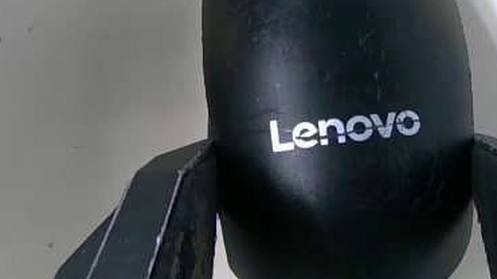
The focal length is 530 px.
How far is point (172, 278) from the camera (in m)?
0.064
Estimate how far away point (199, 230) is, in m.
0.080
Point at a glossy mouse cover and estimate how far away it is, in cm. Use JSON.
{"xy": [337, 71], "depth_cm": 9.1}
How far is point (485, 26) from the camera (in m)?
0.147
